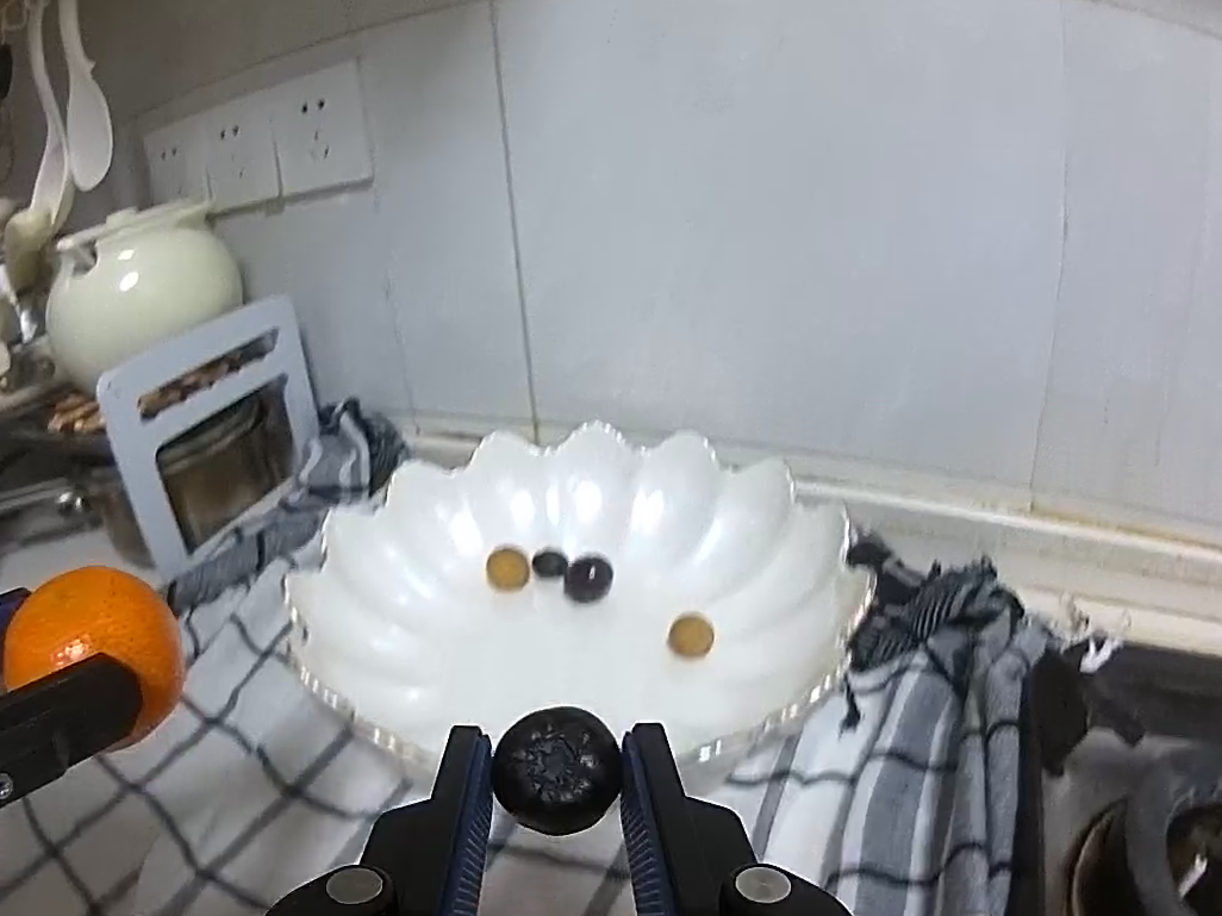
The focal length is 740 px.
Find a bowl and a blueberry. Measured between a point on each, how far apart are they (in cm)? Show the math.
Bowl: pixel (401, 587), depth ≈ 41.2 cm
Blueberry: pixel (554, 768), depth ≈ 11.6 cm
Difference across the image ≈ 8.8 cm
Depth difference = 41.2 - 11.6 = 29.6 cm
Distance = sqrt(difference across the image^2 + depth difference^2) = sqrt(8.8^2 + 29.6^2) = 30.9 cm
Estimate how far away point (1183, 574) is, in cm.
34.2
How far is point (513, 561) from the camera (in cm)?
42.9
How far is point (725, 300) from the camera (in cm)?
41.4
